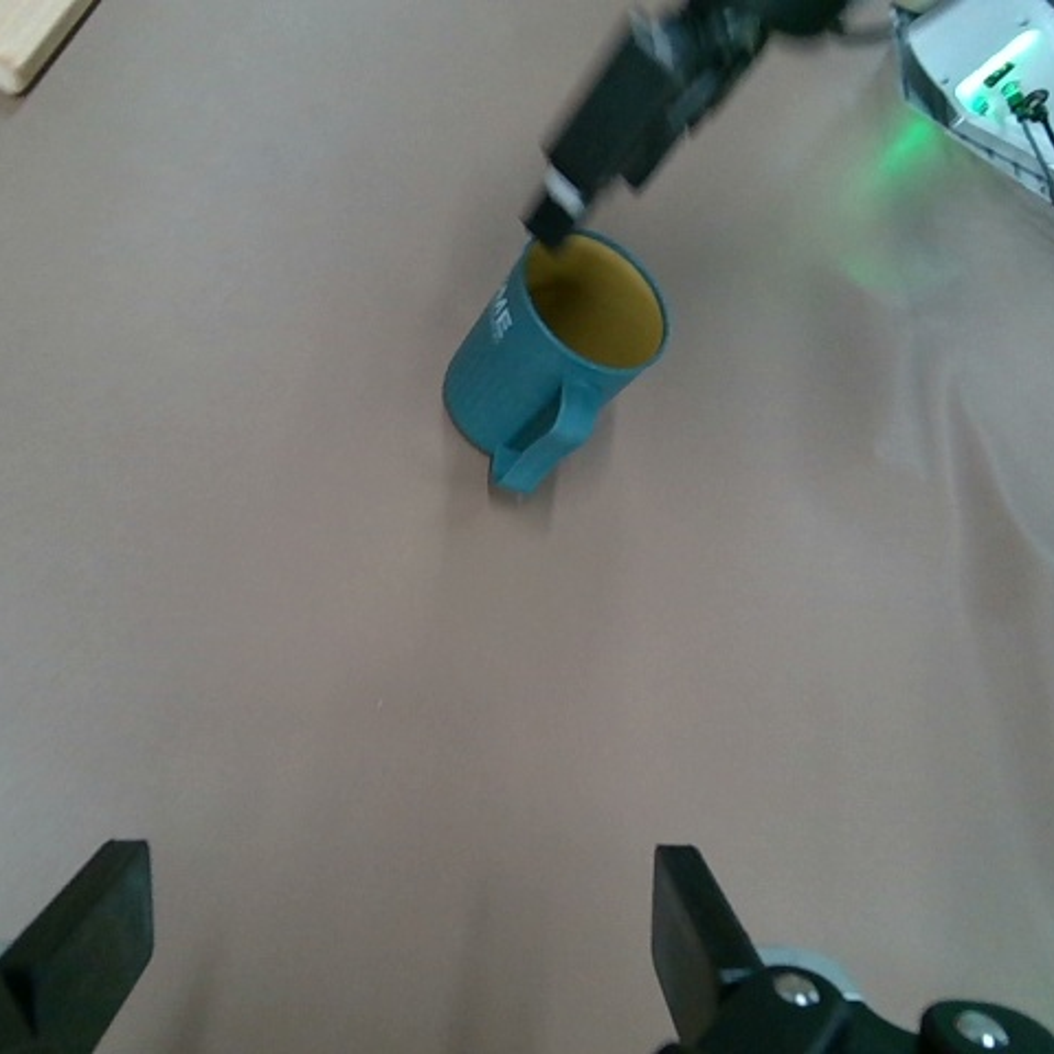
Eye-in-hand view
The cup, as compared with the cutting board at (1, 42), is found further to the right in the image.
The answer for where the cutting board at (1, 42) is vertically in the image relative to the cup is up.
